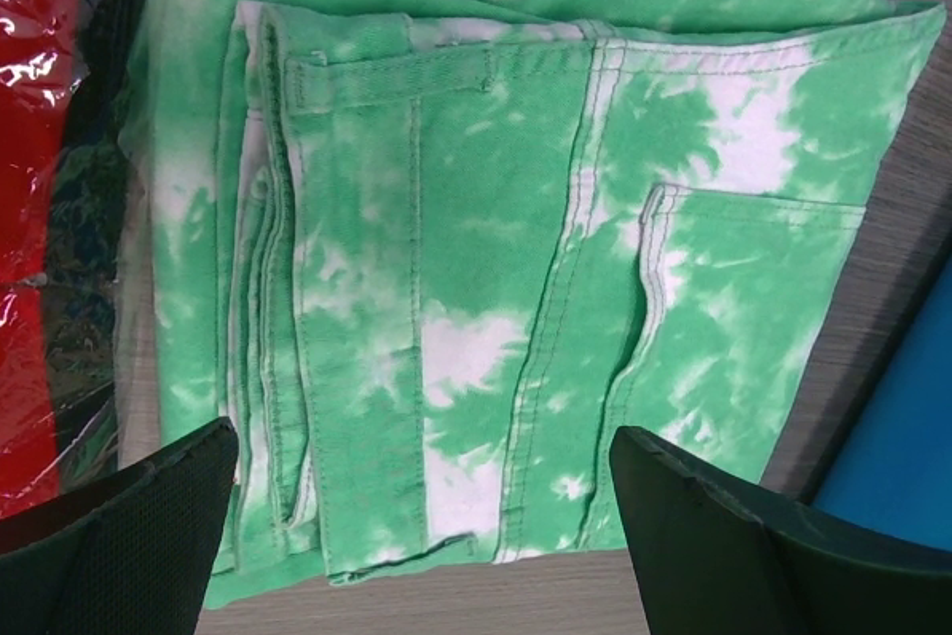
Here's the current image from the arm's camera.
Q1. gripper to the green garment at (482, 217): go left or go right?
Options: right | left
A1. right

Q2. Along the direction of approach, how far does the green garment lie ahead of the tips?
Options: 3.9 centimetres | 7.5 centimetres
A2. 7.5 centimetres

